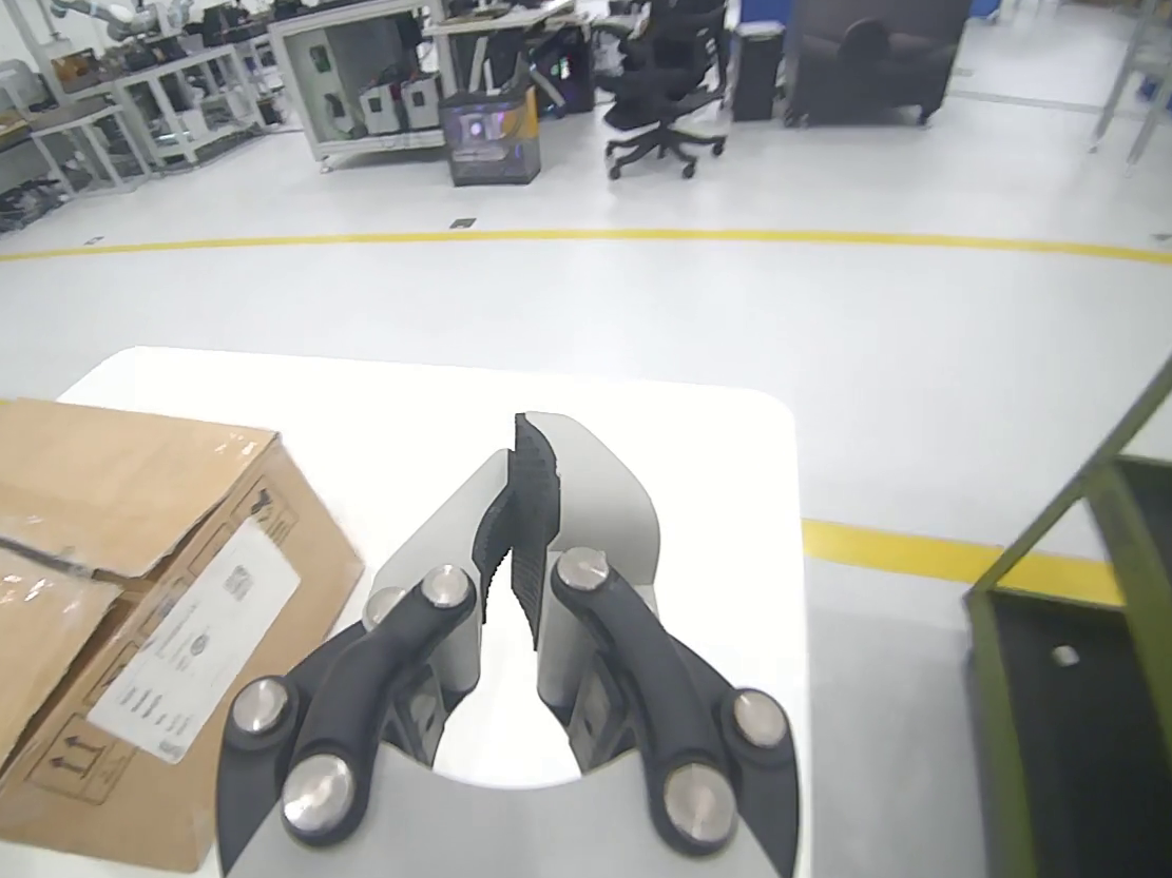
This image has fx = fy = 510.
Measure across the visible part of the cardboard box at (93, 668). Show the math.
Actual size ≈ 26.8 cm
Endpoints: (63, 850), (136, 414)
Apparent size = √((136 - 63)² + (850 - 414)²) = 442 px
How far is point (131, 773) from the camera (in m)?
0.247
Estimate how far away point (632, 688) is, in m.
0.070
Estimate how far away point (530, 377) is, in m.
0.538
